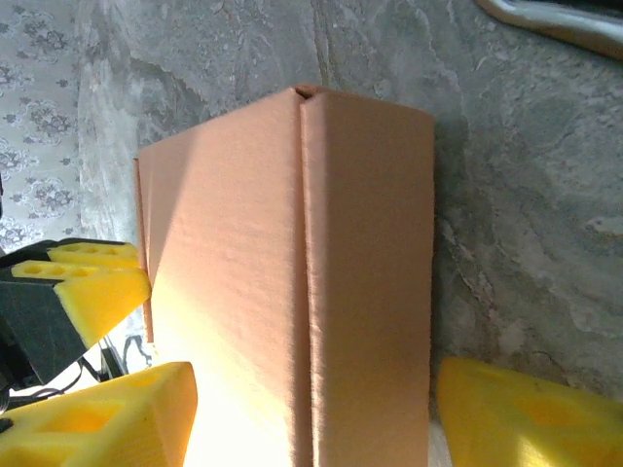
- Point 196,226 and point 593,211: which one is nearer to the camera?
A) point 196,226
B) point 593,211
- B)
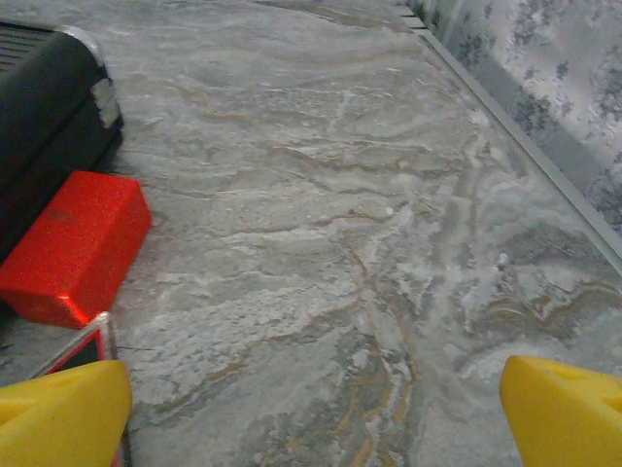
- Point 29,370 and point 309,75: which one is nearer to the camera?
A) point 29,370
B) point 309,75
- A)
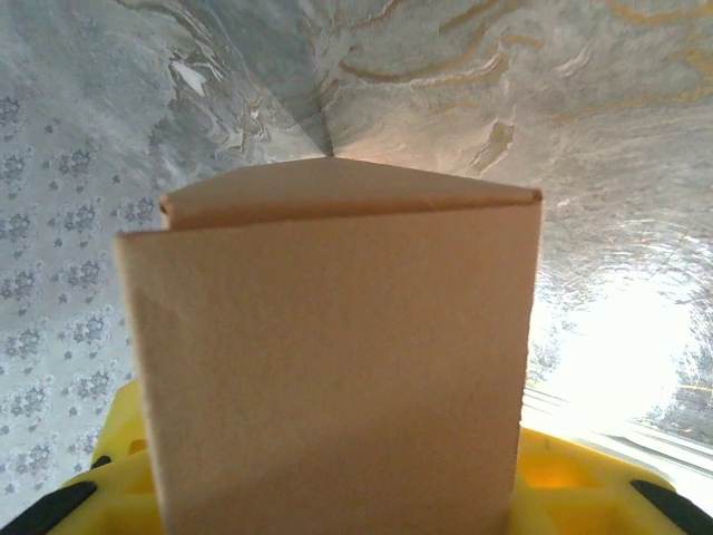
- Point 391,155 and point 52,105: which one is nearer to the camera?
A) point 52,105
B) point 391,155
- B)
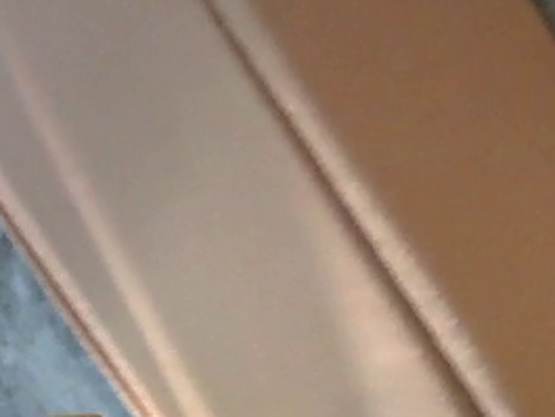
- Point 179,84 and point 279,355: which one is nearer to the camera?
A) point 179,84
B) point 279,355
- A)
